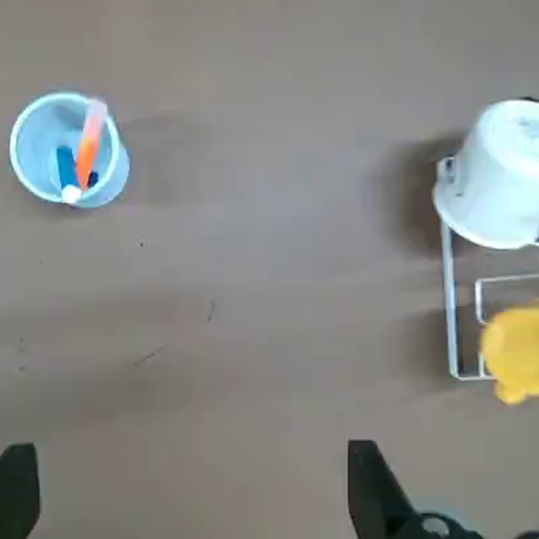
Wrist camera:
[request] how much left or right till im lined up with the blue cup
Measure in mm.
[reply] left: 145
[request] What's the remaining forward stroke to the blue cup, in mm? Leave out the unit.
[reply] 320
